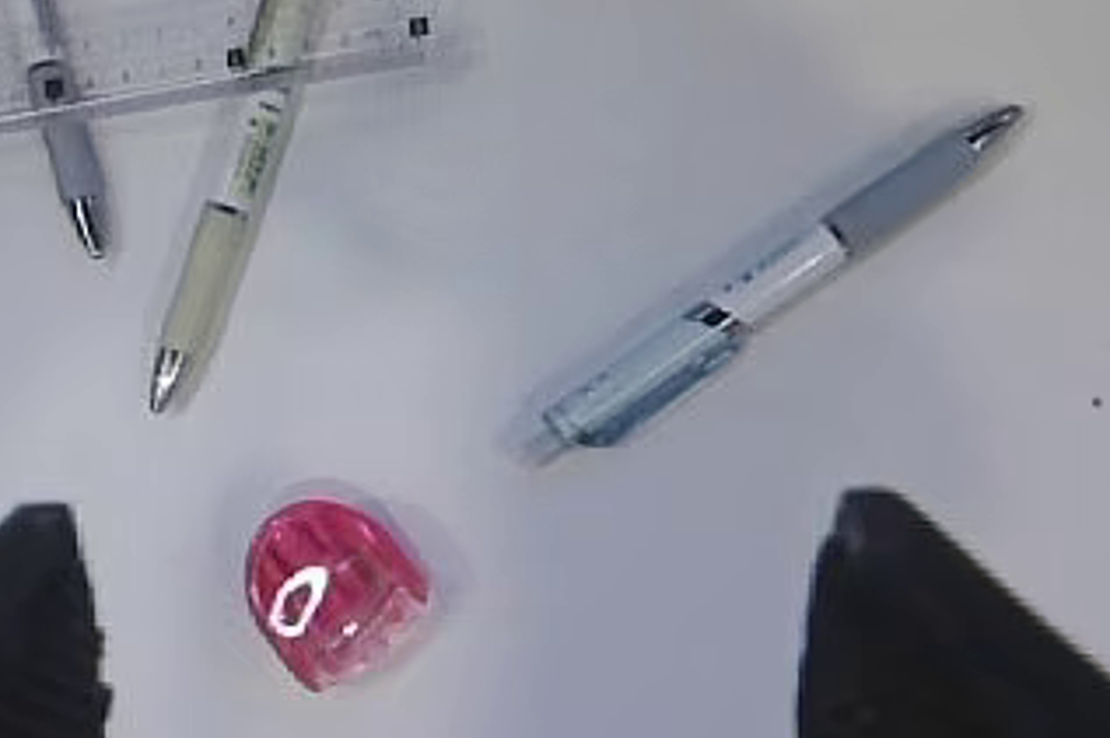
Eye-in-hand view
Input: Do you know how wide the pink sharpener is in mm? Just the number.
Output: 41
